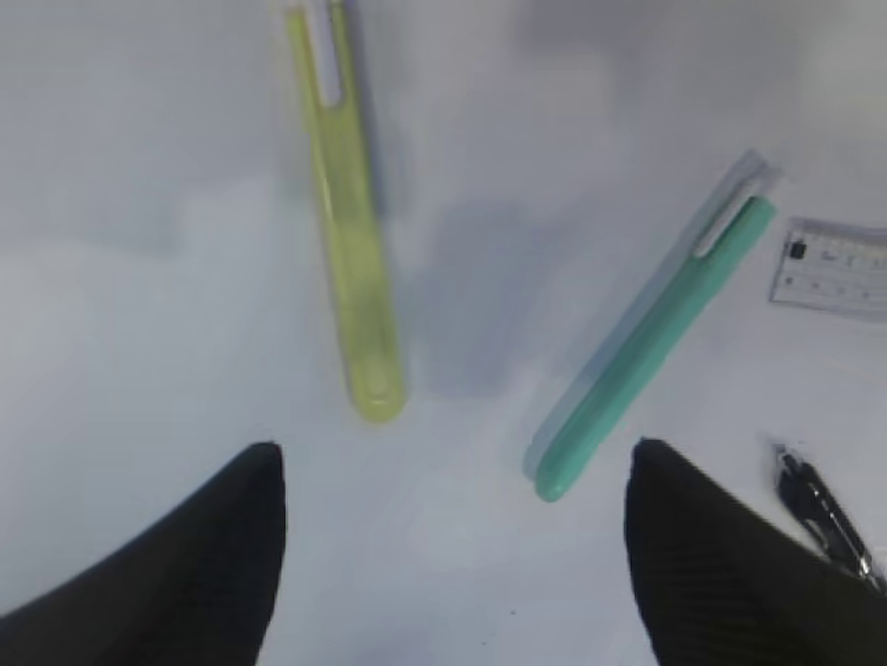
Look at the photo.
Which direction, right or left, do you sweep the teal cutter to get it farther from the gripper, as the camera sees it?
Answer: right
Pulling the teal cutter toward the side edge of the photo it's closest to: left or right?
Answer: right
